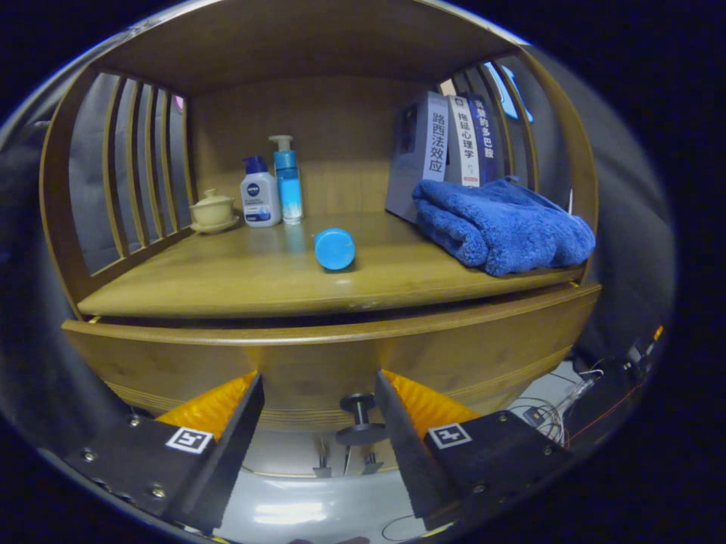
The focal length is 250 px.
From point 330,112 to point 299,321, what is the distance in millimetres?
463

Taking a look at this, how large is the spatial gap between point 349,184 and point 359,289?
0.369 m

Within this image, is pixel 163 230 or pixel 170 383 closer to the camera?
pixel 170 383

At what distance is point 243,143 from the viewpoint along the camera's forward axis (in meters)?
0.380

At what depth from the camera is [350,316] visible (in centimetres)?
15.7

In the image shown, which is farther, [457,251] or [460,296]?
[457,251]

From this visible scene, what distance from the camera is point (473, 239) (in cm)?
18.1

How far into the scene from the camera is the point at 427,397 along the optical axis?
0.347 ft

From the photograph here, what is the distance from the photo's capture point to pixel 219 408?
8.2cm

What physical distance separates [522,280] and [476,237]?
5.8 cm

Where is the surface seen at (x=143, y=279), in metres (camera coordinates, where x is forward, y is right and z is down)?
(0.182, -0.225, 0.006)

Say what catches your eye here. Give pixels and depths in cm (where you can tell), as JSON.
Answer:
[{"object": "small dark spool-shaped drawer knob", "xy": [358, 418]}, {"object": "saucer", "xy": [215, 229], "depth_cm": 35.7}, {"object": "desk", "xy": [254, 279], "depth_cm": 18.2}, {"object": "folded blue fluffy towel", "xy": [504, 227], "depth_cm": 16.7}, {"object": "tall blue pump bottle", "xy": [286, 177], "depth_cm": 37.0}]

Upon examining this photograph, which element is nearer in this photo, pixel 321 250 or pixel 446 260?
pixel 321 250

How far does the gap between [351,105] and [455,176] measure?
27.3 centimetres

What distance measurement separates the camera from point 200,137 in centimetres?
34.6

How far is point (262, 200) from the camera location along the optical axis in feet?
1.195

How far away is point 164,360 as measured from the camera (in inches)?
4.28

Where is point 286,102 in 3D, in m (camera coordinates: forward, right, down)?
(0.359, -0.128, -0.388)
